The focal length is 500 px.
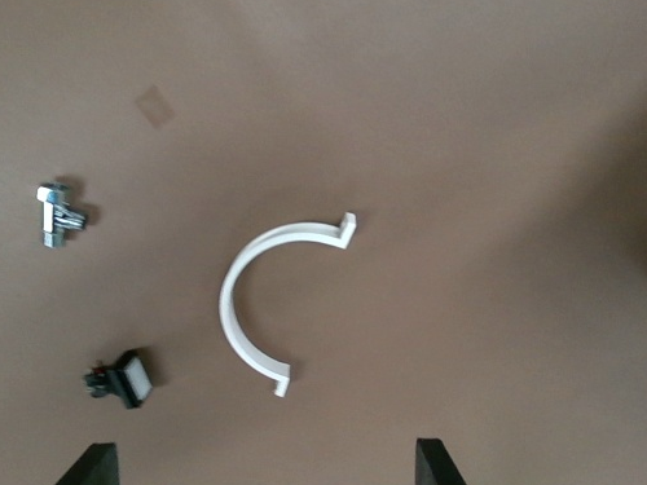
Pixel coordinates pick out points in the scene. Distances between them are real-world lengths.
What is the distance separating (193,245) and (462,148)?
10.02 inches

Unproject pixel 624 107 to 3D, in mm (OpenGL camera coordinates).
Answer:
(250, 112, -430)

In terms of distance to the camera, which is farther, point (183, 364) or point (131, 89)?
point (183, 364)

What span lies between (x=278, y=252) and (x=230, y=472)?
0.907ft

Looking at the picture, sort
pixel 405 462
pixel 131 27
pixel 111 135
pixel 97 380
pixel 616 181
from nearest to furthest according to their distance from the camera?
pixel 131 27
pixel 111 135
pixel 616 181
pixel 97 380
pixel 405 462

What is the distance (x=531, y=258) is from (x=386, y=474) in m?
0.291

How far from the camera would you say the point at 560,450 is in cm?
55.8

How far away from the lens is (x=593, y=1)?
0.402 m

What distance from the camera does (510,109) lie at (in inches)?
16.84

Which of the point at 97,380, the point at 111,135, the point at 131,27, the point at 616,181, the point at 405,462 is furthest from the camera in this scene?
the point at 405,462

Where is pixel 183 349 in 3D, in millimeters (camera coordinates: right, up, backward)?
(-143, -109, -499)

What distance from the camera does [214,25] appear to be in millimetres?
397

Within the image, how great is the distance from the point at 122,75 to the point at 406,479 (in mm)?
509

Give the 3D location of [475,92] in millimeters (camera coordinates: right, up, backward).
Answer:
(125, 123, -422)

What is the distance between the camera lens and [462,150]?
1.438 feet

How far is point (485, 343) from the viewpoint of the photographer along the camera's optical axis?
0.506 metres

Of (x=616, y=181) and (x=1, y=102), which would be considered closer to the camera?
(x=1, y=102)

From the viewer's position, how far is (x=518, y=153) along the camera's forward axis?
44.1 centimetres

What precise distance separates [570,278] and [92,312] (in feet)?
1.520

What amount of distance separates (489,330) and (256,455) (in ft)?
0.943

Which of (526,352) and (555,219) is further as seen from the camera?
(526,352)

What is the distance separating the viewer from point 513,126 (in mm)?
433

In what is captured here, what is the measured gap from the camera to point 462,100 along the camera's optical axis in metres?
0.424
